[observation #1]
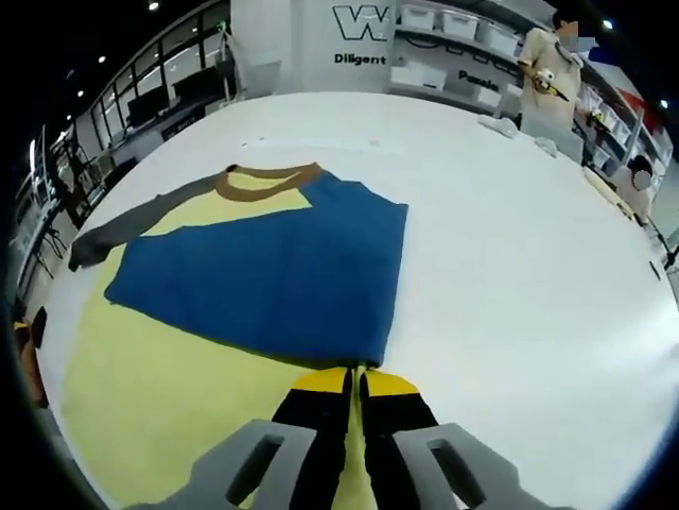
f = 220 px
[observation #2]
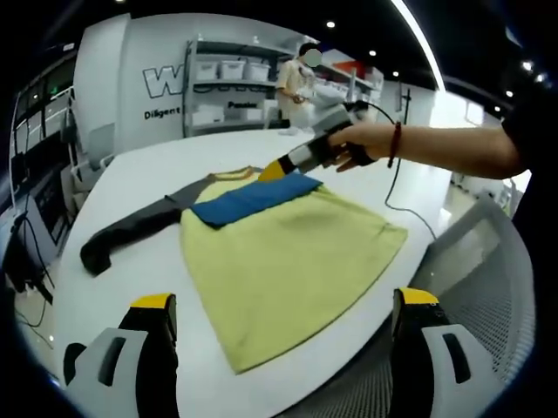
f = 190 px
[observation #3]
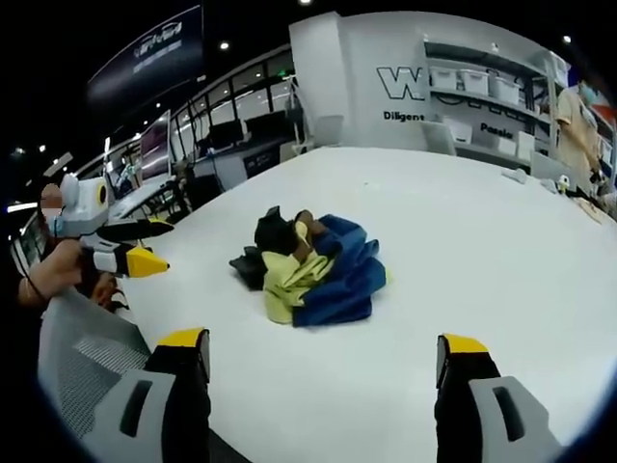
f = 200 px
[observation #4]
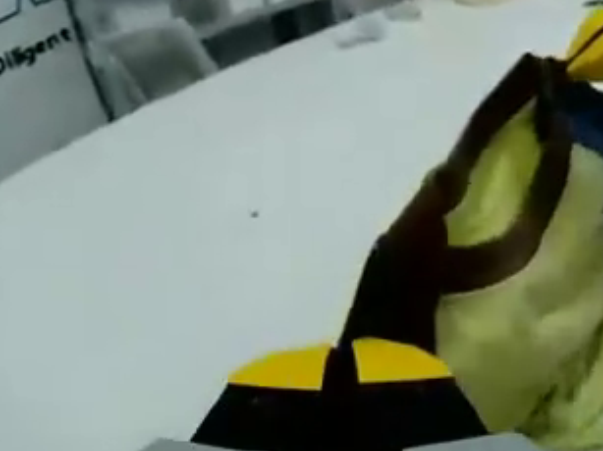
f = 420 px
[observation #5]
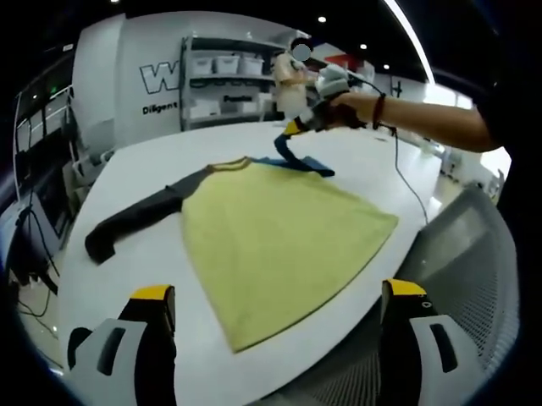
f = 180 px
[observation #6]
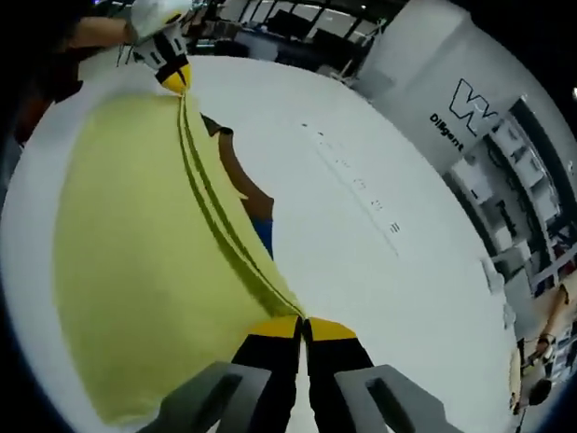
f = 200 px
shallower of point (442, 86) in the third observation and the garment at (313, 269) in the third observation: The garment at (313, 269) in the third observation.
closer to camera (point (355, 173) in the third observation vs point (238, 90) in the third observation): Point (355, 173) in the third observation.
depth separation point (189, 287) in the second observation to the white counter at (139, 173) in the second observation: 28.8 cm.
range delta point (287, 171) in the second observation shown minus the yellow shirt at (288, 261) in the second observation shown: 6.4 cm.
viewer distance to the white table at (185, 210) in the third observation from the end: 51.6 cm.
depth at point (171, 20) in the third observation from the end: 101.0 cm.
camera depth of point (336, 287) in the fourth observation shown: 36.3 cm.
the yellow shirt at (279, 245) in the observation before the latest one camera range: 25.7 cm.
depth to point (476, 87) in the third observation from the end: 62.0 cm.
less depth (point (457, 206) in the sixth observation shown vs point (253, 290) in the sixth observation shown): Point (253, 290) in the sixth observation shown.
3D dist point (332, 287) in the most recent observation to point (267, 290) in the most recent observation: 6.2 cm.
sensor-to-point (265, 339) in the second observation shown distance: 15.3 cm.
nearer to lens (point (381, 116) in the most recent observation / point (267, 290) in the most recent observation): Point (267, 290) in the most recent observation.
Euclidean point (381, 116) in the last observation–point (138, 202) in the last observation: 88.4 cm.
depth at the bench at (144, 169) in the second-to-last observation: 47.5 cm.
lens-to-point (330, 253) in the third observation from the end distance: 39.9 cm.
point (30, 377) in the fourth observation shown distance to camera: 33.3 cm.
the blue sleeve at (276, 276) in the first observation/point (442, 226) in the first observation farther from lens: Point (442, 226) in the first observation.
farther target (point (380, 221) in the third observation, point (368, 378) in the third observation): Point (380, 221) in the third observation.
